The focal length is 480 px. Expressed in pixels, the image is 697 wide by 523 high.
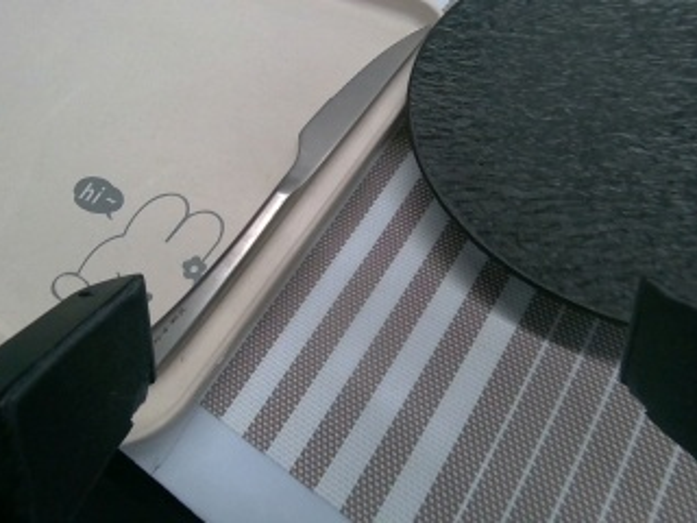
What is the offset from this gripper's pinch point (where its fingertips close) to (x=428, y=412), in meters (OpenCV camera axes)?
(0.023, 0.051, 0.067)

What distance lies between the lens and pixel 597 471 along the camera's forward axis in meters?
0.165

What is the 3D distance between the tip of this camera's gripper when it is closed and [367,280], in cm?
9.2

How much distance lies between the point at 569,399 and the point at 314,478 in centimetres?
9.8

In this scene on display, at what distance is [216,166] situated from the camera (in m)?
0.239

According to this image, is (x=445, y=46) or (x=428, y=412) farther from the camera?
(x=445, y=46)

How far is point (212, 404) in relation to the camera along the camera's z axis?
188 millimetres

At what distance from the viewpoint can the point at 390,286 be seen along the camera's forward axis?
202mm

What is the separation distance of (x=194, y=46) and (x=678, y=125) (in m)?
0.255

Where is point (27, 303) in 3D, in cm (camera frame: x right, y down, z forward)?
(-14.9, 2.0, 21.6)

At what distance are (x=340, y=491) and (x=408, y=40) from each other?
0.226 metres

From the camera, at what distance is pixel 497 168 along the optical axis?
0.200 meters

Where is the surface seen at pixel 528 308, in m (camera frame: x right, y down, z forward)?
(0.073, 0.019, 0.192)

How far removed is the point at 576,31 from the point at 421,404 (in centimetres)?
19.2

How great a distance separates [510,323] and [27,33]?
1.126 ft

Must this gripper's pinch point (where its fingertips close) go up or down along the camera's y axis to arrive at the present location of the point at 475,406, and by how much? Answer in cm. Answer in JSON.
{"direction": "down", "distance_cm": 4.8}

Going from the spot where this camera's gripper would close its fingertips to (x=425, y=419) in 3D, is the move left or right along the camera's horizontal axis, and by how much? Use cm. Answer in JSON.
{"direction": "right", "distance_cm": 2.2}

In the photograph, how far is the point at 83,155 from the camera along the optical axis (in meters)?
0.252

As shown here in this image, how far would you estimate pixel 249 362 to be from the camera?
7.65 inches

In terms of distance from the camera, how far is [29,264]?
0.225 meters

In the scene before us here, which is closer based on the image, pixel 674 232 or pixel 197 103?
pixel 674 232

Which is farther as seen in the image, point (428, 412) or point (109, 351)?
point (428, 412)

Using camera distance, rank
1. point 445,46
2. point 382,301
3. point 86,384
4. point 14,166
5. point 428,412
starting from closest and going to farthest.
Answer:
point 86,384, point 428,412, point 382,301, point 445,46, point 14,166

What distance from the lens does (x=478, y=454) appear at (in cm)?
17.1

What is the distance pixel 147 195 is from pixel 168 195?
0.012 metres

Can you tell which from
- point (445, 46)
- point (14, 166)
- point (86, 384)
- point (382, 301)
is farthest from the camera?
point (14, 166)

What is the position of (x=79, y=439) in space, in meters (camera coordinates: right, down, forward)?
(-0.038, 0.025, 0.066)
